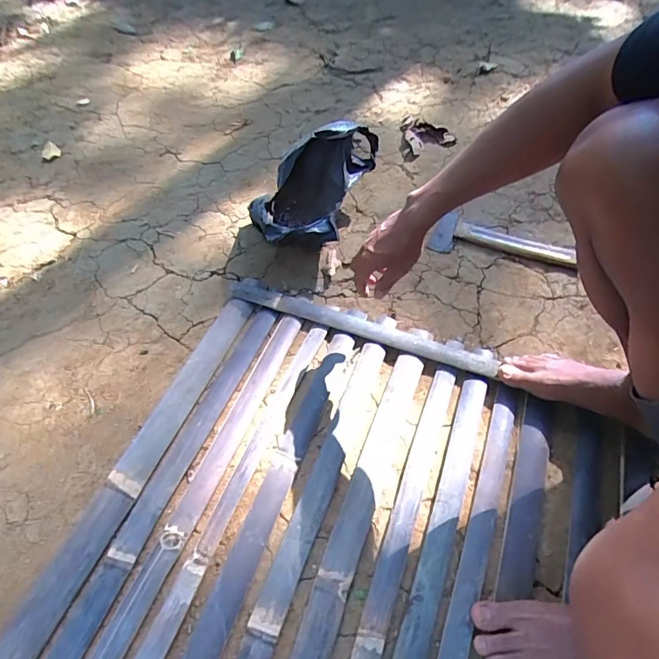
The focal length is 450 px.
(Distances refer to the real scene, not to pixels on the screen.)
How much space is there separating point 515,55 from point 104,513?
1469 millimetres

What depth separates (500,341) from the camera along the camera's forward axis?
738mm

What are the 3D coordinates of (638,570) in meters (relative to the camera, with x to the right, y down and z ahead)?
(0.127, 0.099, 0.186)

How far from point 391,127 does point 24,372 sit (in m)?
0.927

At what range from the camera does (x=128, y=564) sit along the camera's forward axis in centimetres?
55.5

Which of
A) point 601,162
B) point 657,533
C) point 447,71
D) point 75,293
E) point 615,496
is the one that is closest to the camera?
point 657,533

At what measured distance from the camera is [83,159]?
1.102 metres

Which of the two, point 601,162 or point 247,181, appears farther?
point 247,181

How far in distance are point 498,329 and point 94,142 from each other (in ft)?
3.467

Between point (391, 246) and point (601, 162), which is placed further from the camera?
point (391, 246)

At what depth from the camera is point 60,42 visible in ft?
5.065

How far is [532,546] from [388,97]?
1073mm

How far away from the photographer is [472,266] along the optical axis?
2.750 ft

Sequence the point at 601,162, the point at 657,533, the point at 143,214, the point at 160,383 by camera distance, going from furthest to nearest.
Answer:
1. the point at 143,214
2. the point at 160,383
3. the point at 601,162
4. the point at 657,533

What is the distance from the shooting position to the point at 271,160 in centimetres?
105.4

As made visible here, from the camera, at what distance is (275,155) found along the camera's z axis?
1069 millimetres

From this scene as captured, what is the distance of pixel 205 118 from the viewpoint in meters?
1.184

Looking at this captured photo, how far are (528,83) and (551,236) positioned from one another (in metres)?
0.594

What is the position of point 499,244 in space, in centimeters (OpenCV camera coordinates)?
(32.6, -16.3, 86.4)

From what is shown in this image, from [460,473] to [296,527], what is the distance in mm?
231

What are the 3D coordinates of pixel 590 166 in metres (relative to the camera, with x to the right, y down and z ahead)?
(0.196, -0.122, 0.339)

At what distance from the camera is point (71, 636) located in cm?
51.1
